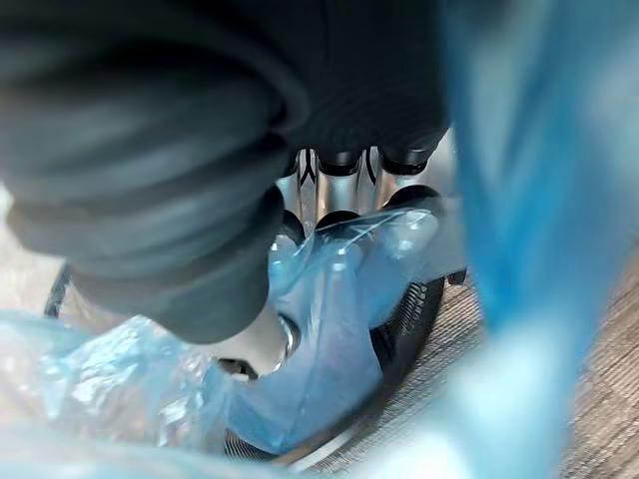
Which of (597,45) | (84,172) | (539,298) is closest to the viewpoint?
(84,172)

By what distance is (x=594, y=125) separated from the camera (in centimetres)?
11.5

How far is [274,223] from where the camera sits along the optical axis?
0.215 ft

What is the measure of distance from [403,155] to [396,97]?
1.23 inches

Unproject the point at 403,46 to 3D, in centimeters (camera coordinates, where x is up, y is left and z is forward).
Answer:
(4.2, -1.9, 6.1)

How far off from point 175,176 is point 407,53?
0.054 m

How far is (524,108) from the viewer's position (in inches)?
4.34

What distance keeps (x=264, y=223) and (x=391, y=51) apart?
0.043m

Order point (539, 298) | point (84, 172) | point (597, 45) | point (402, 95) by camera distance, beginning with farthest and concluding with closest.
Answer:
1. point (539, 298)
2. point (597, 45)
3. point (402, 95)
4. point (84, 172)

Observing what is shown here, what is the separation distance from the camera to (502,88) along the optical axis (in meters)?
0.113

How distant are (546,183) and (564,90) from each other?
3.3 centimetres

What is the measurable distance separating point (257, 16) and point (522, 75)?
0.329ft

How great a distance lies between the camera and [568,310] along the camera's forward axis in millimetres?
122

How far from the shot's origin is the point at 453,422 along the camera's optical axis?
0.334 ft

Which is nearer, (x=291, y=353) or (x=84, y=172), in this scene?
(x=84, y=172)

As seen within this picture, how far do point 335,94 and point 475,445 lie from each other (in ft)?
0.364

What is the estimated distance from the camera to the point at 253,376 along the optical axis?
0.102 meters

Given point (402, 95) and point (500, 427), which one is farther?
point (500, 427)

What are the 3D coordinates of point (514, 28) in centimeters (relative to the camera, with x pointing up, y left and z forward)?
(6.4, -5.9, 8.5)

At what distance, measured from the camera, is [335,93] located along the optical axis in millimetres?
60

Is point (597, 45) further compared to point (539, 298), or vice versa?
point (539, 298)

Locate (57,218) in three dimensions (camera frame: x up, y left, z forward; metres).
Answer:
(0.005, 0.039, 0.047)

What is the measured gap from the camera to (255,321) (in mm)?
87
